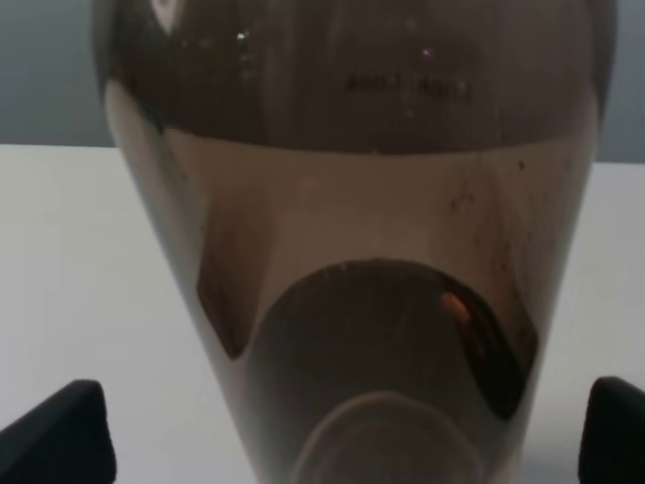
true distance the spot at pixel (559, 416) to the spot at pixel (587, 291)	73 mm
true distance the spot at pixel (567, 305) to the spot at pixel (623, 306)	24 mm
true distance the spot at pixel (48, 377) to the spot at pixel (32, 355)	19 mm
the spot at pixel (567, 305) z-depth	289 mm
depth of the spot at pixel (623, 278)	298 mm
the spot at pixel (623, 306) camera depth	286 mm
the spot at pixel (587, 291) z distance from camera	294 mm
the spot at pixel (559, 416) depth	246 mm
